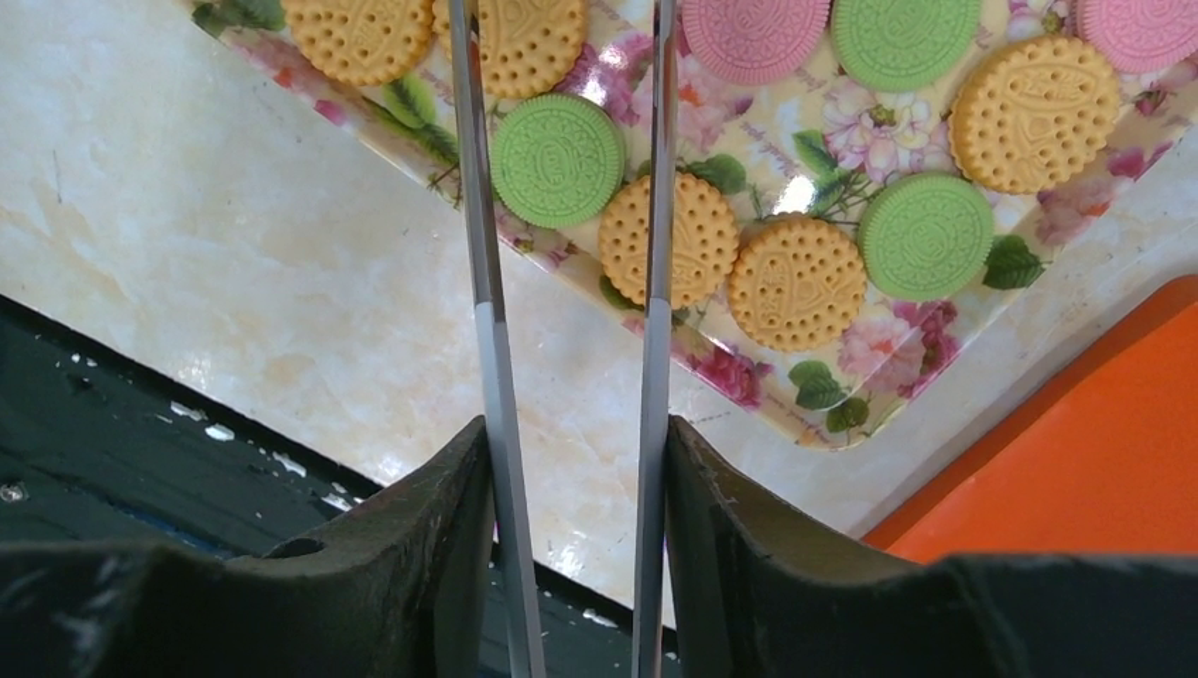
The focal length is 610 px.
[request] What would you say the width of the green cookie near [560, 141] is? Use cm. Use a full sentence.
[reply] The estimated width of the green cookie near [560, 141] is 4.4 centimetres.
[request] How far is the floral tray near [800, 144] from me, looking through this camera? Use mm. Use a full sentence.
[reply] The range from the camera to the floral tray near [800, 144] is 206 millimetres.
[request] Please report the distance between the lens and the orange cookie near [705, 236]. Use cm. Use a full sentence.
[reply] The orange cookie near [705, 236] sits 20.8 centimetres from the camera.
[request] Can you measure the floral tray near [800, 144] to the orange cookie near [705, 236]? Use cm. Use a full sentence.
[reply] The real-world distance between the floral tray near [800, 144] and the orange cookie near [705, 236] is approximately 4.5 centimetres.
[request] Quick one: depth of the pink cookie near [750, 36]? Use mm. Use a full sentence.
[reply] In this image, the depth of the pink cookie near [750, 36] is roughly 190 millimetres.
